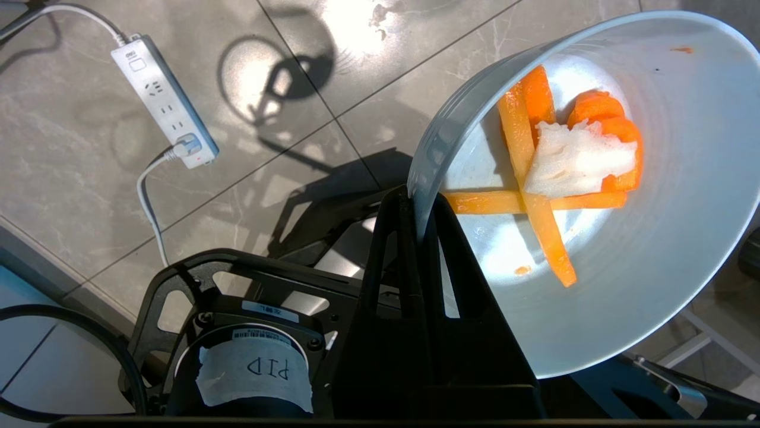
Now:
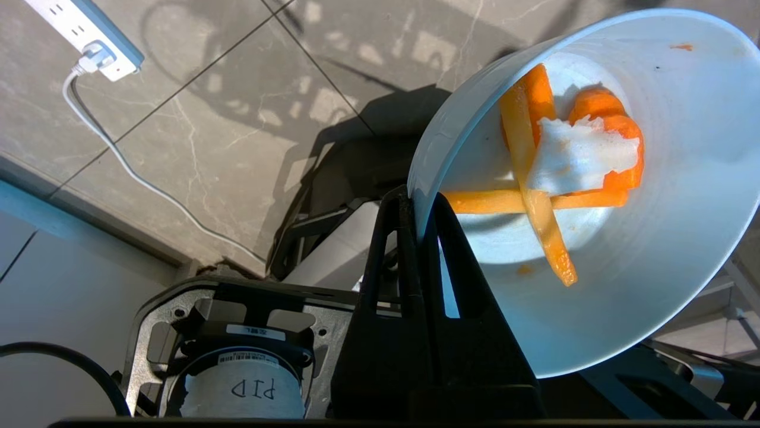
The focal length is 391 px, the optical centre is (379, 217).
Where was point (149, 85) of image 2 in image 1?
[214, 176]
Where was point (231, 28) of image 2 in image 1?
[299, 129]
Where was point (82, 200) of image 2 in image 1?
[99, 299]
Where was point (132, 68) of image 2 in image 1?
[208, 158]
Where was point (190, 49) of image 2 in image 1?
[260, 145]
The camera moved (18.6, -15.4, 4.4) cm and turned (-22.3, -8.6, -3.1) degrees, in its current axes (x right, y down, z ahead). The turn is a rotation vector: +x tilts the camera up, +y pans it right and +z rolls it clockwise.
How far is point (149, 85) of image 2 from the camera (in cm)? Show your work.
Same point in image 1: (214, 176)
Lens distortion: small
With the camera's turn undone = (214, 176) rotated by (22.3, 8.6, 3.1) degrees = (271, 5)
Disparity in x = 271 − 149 = 122 px
Pixels from centre = 271 − 379 = -108 px
Depth = (focal length × move right − pixels from centre × move ahead) / disparity = (391 × 18.6 − (-108) × 4.4) / 122 = (7272.6 − (-475.2)) / 122 = 7747.8 / 122 = 63.5 cm
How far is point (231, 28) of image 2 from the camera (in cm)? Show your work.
Same point in image 1: (299, 129)
Lens distortion: small
With the camera's turn undone = (299, 129) rotated by (22.3, 8.6, 3.1) degrees = (360, -56)
Disparity in x = 360 − 231 = 129 px
Pixels from centre = 360 − 379 = -19 px
Depth = (focal length × move right − pixels from centre × move ahead) / disparity = (391 × 18.6 − (-19) × 4.4) / 129 = (7272.6 − (-83.6)) / 129 = 7356.2 / 129 = 57.0 cm
